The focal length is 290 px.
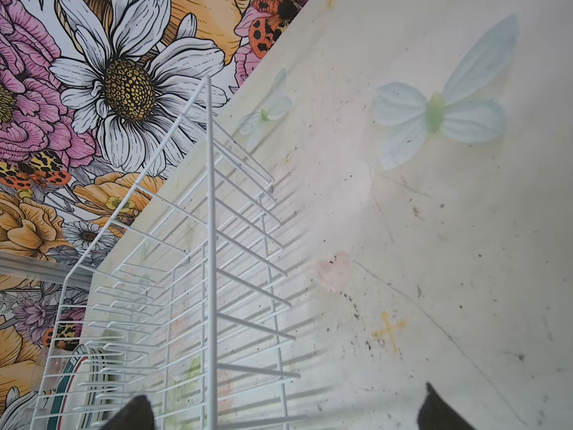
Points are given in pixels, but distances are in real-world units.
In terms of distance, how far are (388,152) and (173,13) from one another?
375 mm

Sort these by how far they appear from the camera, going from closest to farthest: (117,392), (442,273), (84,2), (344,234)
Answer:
1. (442,273)
2. (344,234)
3. (84,2)
4. (117,392)

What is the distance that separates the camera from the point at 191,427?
30.7 centimetres

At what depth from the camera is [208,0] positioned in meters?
0.430

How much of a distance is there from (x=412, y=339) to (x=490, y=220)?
0.083 meters

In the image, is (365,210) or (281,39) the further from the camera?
(281,39)

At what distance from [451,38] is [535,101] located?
0.089 meters

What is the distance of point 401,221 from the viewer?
8.52 inches

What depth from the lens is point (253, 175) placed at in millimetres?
387

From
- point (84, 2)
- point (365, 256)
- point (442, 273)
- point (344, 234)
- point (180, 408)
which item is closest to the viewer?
point (442, 273)

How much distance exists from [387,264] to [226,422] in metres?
0.217

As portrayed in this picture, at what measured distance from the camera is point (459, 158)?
0.203m

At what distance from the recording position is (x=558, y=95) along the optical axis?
0.579 feet

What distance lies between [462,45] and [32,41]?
1.776ft

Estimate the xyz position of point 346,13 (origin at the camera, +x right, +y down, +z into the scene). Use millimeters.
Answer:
(68, -211, 354)

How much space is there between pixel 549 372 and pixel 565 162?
0.339 feet

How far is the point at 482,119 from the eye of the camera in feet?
0.660

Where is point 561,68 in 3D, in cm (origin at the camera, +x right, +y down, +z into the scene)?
(16.1, -7.9, 18.0)

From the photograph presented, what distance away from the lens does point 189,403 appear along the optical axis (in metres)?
0.323

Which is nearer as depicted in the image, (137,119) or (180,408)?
(180,408)

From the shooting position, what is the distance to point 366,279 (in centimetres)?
22.0

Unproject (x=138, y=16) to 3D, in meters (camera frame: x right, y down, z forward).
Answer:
(-0.206, -0.255, 0.431)

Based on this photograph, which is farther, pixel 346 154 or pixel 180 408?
pixel 180 408
